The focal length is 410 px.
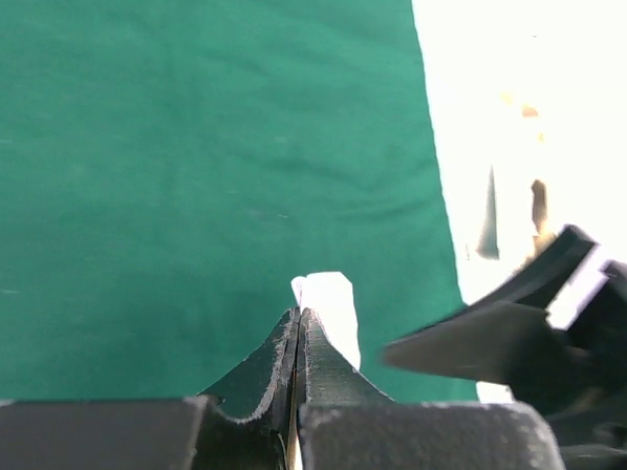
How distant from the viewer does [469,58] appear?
0.533 meters

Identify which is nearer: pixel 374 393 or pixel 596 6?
pixel 374 393

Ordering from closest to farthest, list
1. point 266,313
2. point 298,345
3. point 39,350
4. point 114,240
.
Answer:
point 298,345 → point 39,350 → point 114,240 → point 266,313

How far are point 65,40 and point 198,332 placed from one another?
179 millimetres

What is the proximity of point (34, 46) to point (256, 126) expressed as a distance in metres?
0.134

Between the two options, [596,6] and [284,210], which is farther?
[596,6]

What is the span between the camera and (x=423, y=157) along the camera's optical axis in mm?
431

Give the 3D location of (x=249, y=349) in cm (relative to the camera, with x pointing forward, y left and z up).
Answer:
(27.1, 4.3, -7.6)

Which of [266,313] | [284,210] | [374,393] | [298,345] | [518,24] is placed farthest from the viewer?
[518,24]

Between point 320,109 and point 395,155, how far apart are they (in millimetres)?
98

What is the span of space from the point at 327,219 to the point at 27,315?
207mm

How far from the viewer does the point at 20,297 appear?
0.199 m

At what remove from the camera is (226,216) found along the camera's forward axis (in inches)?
10.84

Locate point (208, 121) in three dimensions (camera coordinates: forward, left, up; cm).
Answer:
(27.5, 7.0, 7.6)

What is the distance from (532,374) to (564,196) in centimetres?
62.4

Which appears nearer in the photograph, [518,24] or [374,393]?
[374,393]

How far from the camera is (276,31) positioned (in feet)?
1.059

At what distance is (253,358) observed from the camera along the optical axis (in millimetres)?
96

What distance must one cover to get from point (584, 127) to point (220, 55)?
669 millimetres

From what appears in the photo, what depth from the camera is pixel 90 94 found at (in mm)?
231

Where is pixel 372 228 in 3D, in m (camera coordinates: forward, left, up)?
(0.367, -0.053, 0.006)

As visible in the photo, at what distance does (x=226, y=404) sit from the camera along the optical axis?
68 mm

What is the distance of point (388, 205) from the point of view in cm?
38.4
